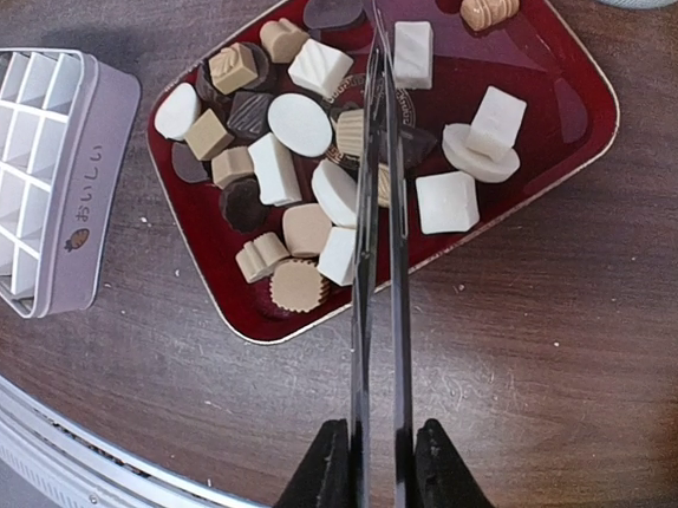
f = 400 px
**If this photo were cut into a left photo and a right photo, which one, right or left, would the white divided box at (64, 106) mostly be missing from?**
right

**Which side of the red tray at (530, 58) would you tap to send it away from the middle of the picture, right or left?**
left

